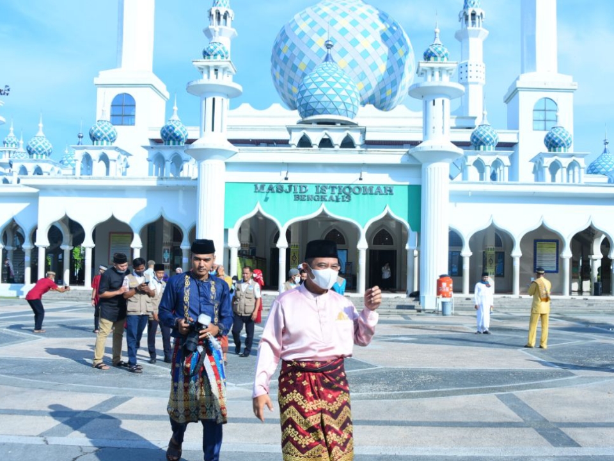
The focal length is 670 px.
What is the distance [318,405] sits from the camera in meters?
3.47

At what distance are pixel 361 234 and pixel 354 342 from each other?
62.5ft

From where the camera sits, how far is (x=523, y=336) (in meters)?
13.1

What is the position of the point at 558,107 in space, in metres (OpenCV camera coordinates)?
(12.14, -5.91, 32.35)

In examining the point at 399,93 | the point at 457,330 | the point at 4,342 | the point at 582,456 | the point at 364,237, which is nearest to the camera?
the point at 582,456

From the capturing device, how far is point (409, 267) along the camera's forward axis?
2290 centimetres

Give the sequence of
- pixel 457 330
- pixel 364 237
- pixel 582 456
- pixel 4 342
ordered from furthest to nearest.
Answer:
1. pixel 364 237
2. pixel 457 330
3. pixel 4 342
4. pixel 582 456

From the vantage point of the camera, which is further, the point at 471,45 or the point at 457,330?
the point at 471,45

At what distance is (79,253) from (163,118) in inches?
354

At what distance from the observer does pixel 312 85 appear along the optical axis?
87.5ft

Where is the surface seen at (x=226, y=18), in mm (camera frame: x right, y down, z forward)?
(-4342, -11383, 36289)

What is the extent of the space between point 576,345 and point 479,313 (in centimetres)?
217

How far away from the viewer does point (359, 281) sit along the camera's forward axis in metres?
22.7

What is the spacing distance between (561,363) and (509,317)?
31.5ft

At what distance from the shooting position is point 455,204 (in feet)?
79.3

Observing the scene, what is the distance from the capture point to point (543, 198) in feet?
79.3

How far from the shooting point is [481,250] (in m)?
27.0

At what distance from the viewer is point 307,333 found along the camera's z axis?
141 inches

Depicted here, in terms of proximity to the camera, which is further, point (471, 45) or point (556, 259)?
point (471, 45)

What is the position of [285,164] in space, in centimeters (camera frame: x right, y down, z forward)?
(-73, -224, 2311)

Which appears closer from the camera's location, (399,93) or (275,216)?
(275,216)

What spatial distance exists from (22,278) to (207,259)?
2769cm

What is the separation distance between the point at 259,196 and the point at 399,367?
15.0 meters
